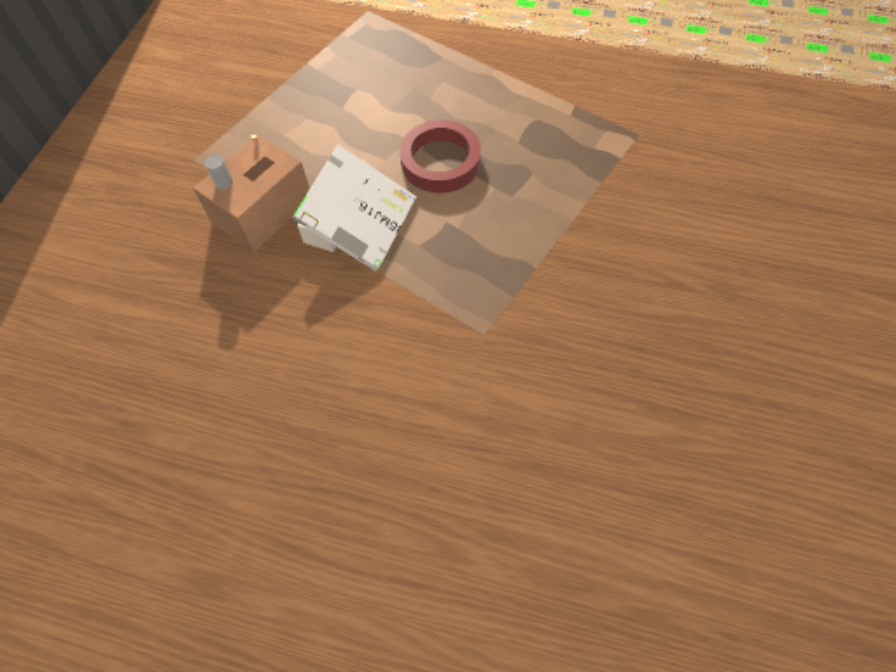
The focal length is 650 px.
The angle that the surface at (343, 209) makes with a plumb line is 60°.
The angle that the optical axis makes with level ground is 62°.
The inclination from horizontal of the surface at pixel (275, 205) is 90°.
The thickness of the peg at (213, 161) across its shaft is 0.021 m.
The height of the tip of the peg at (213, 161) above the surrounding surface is 0.035 m.
